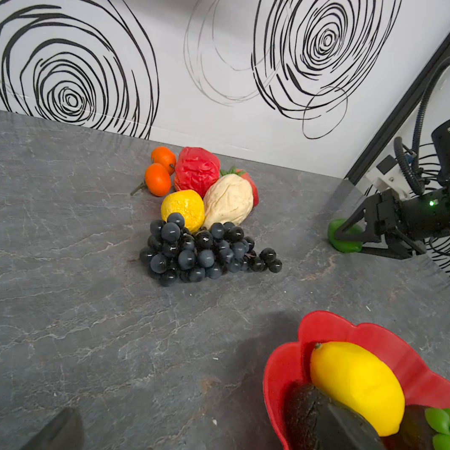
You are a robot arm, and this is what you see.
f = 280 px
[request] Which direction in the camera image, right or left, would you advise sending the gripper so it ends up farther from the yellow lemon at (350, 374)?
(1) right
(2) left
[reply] 2
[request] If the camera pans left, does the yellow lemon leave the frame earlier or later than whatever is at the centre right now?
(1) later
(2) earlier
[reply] 2
